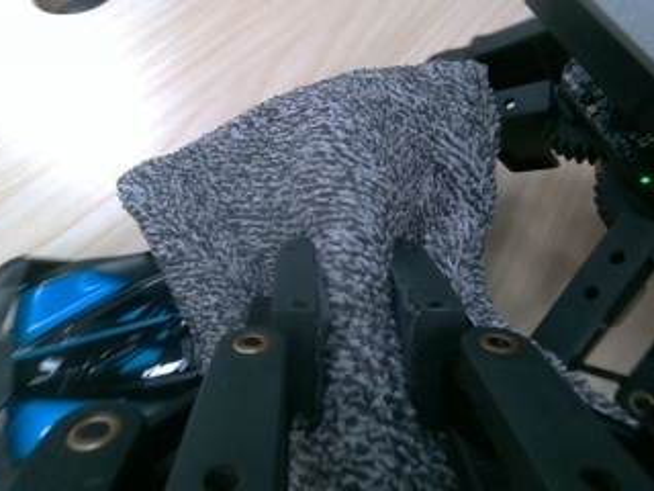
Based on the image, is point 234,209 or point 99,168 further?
point 99,168

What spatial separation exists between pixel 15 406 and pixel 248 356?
0.09 meters

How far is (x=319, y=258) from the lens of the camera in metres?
0.09

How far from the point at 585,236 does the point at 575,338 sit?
0.325 ft

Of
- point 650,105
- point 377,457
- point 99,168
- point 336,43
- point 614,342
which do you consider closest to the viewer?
point 377,457

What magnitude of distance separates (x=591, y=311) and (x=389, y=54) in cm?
18.7

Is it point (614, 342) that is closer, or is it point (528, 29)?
point (528, 29)

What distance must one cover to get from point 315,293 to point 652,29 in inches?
3.28

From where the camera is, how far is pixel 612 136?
4.64 inches

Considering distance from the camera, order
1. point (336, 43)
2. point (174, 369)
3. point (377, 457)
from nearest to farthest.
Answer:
point (377, 457), point (174, 369), point (336, 43)

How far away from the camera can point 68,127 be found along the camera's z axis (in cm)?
20.9

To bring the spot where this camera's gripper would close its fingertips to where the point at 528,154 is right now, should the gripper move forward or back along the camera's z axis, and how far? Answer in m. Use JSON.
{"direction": "forward", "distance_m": 0.038}

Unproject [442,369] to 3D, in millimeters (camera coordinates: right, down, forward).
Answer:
(19, 21, 76)

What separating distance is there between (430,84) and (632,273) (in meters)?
0.07

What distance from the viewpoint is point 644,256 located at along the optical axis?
0.11 m

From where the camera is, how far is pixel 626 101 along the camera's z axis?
3.98 inches

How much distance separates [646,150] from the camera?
0.370ft

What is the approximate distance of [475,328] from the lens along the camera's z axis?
2.93 inches

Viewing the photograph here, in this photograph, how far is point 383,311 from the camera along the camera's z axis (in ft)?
0.28

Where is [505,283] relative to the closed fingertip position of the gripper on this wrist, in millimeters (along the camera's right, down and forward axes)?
(67, 7, 65)

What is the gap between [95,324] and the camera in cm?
13.0

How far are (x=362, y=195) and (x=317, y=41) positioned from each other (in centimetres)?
18.9

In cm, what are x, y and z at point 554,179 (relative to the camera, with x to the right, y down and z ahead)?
(10.4, -3.0, 20.7)

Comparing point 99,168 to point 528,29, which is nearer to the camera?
point 528,29

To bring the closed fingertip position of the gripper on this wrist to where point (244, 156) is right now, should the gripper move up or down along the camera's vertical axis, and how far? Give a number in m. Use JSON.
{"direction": "up", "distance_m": 0.031}

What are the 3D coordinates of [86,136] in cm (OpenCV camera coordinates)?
(-11.5, -5.3, 20.7)

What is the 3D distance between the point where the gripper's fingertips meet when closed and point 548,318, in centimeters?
5.5
